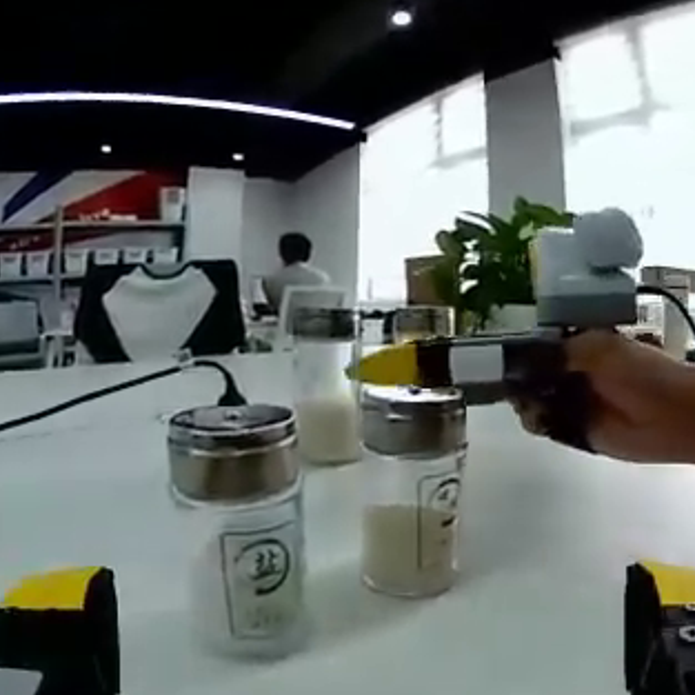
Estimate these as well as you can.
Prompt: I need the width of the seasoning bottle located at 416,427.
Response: I'd estimate 1.5 in.

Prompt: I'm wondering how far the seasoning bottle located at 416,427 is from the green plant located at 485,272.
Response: They're about 33.8 in apart.

